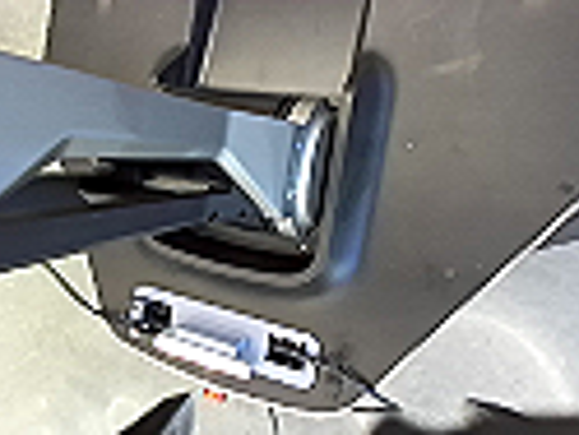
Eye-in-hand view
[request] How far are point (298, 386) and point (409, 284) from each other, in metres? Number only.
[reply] 0.144
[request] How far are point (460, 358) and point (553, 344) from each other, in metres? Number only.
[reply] 0.126
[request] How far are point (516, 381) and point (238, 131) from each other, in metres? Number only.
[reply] 0.598
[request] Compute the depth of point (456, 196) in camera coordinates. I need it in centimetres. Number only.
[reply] 35.7
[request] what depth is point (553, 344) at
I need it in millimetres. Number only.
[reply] 611
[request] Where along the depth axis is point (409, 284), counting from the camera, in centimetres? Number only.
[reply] 36.5
